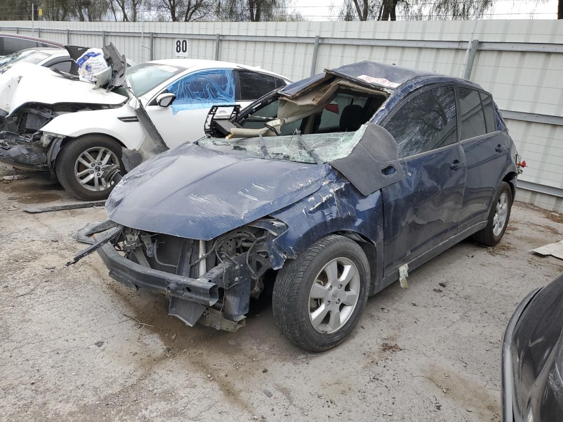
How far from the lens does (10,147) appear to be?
211 inches

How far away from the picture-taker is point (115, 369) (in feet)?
8.77

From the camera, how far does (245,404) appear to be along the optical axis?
8.13ft

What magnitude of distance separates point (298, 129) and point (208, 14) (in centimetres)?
2391

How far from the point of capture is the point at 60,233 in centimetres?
458

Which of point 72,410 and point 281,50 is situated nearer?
point 72,410

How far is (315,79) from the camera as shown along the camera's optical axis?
3977 mm

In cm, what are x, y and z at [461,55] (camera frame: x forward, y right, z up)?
(739, 294, 255)

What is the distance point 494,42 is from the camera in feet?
22.9

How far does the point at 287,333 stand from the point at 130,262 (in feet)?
3.45

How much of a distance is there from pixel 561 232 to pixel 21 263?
6.26 m

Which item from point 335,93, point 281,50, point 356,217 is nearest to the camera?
point 356,217

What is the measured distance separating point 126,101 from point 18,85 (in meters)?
1.49

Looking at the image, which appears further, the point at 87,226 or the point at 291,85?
the point at 291,85

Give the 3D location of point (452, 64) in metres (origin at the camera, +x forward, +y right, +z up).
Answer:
(7.51, 2.85, 2.44)

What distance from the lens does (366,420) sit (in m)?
2.41

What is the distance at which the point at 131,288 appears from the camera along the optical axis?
2.82m

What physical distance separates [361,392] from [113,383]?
4.65 feet

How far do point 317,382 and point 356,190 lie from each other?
3.99 feet

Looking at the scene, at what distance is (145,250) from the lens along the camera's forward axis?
2943mm

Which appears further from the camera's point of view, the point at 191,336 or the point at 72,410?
the point at 191,336

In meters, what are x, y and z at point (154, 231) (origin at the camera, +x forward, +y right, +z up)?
(2.64, -0.75, -0.12)

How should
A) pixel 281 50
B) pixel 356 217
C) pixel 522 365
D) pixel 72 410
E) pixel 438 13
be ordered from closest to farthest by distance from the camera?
pixel 522 365 < pixel 72 410 < pixel 356 217 < pixel 281 50 < pixel 438 13
